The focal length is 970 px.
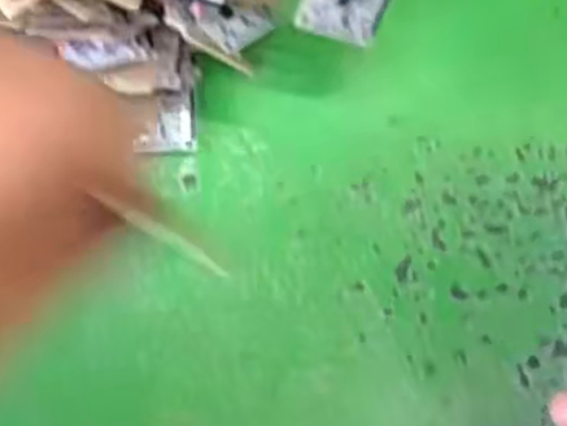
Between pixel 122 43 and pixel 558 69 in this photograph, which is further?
pixel 558 69

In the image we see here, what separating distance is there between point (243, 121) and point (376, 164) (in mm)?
46

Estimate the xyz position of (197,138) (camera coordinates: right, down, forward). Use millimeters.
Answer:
(-28, -24, 318)

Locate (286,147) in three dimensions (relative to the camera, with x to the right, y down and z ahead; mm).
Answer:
(1, -22, 322)

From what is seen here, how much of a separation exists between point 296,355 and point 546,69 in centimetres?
12.7

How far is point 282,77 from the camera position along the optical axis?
32.5 cm

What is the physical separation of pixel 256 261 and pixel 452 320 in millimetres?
67

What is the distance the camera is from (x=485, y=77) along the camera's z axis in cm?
33.3

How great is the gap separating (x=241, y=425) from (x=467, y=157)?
11.5cm

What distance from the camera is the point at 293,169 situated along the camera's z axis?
0.32m

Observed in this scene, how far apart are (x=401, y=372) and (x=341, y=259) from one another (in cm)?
4.1

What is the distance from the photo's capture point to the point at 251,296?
1.036 ft

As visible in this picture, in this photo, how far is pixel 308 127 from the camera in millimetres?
324

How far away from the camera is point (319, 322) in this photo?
1.044 feet

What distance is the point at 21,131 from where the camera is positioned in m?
0.16

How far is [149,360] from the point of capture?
12.21 inches

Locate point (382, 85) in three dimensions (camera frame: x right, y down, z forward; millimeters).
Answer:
(32, -42, 328)

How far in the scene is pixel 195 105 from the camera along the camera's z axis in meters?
0.32
